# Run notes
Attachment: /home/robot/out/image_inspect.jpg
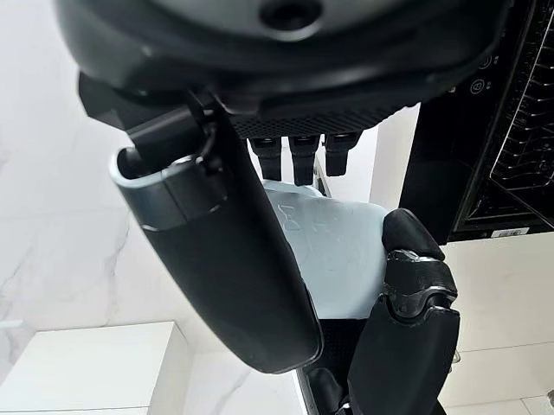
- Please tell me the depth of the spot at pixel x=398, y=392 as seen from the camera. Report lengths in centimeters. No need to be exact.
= 12
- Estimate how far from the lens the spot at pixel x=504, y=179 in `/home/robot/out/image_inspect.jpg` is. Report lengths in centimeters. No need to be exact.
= 39
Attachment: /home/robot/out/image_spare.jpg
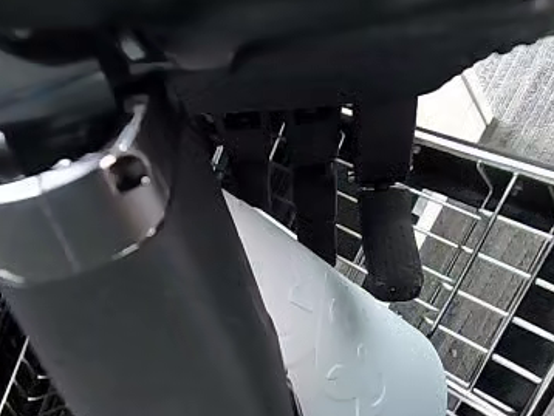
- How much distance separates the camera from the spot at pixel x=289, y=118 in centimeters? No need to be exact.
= 14
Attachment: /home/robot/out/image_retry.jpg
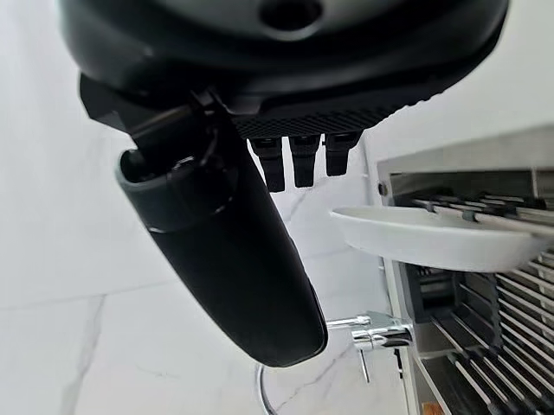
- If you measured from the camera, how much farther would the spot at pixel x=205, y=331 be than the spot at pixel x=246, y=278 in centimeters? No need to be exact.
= 47
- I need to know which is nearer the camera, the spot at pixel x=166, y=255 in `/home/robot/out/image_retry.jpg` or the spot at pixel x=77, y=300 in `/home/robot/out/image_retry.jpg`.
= spot at pixel x=166, y=255 in `/home/robot/out/image_retry.jpg`
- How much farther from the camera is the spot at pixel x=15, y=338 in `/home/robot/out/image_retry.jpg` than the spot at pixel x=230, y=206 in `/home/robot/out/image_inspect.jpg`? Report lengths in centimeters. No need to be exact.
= 51
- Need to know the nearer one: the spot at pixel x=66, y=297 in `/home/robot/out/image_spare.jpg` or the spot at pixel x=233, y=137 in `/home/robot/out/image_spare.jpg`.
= spot at pixel x=66, y=297 in `/home/robot/out/image_spare.jpg`
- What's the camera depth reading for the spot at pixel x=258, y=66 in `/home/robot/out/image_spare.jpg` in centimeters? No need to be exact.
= 7
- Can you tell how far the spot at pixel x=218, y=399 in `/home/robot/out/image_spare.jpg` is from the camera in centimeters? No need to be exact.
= 7
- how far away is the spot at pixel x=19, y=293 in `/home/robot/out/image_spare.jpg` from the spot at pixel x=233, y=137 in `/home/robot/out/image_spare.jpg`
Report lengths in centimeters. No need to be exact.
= 10
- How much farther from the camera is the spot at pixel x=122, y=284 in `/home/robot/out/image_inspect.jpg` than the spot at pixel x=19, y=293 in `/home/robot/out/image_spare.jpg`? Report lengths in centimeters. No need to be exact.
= 80
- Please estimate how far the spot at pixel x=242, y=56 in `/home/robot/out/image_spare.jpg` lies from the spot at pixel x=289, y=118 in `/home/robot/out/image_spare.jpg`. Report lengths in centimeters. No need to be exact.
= 8
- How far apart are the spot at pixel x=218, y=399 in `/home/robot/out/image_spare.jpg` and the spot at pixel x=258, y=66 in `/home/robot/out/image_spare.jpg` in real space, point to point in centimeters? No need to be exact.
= 5
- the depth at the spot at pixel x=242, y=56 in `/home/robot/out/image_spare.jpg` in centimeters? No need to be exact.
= 6
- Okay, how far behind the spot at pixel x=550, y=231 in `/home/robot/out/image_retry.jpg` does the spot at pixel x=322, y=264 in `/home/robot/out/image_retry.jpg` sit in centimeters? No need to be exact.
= 42
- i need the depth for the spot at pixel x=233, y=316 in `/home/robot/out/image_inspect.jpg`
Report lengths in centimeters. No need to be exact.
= 8
